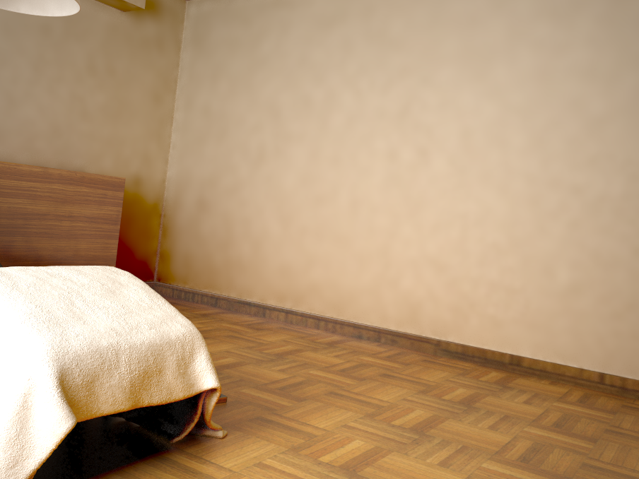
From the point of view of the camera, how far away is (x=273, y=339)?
3844mm

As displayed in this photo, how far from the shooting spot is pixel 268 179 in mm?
4608

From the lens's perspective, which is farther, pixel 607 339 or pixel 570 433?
pixel 607 339

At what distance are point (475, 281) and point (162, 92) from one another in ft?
9.63

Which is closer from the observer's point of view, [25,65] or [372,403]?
[372,403]

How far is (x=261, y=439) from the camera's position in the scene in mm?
2174

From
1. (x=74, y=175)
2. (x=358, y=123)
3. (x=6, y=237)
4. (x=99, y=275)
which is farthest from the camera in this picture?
(x=358, y=123)

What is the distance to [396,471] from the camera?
6.64 ft

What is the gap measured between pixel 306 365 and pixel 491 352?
115cm

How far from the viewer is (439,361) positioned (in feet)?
12.2

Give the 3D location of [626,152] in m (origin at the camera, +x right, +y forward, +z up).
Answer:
(1.64, 3.32, 0.46)

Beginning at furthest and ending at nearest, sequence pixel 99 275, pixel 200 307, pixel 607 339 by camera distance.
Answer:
pixel 200 307 → pixel 607 339 → pixel 99 275

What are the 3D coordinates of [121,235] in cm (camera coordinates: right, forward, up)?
(-154, 486, 3)

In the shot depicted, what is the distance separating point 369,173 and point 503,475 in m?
2.41

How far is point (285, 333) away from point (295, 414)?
162cm

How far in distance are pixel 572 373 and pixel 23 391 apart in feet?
9.35

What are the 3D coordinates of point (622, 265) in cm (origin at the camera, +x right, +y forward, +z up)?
(160, 334, -13)

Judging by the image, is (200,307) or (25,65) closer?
(25,65)

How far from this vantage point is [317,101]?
4.39 meters

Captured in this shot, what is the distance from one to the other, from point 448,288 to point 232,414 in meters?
1.86

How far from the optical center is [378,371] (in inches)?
130

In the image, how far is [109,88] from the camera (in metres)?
4.59

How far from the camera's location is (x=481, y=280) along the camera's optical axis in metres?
3.74
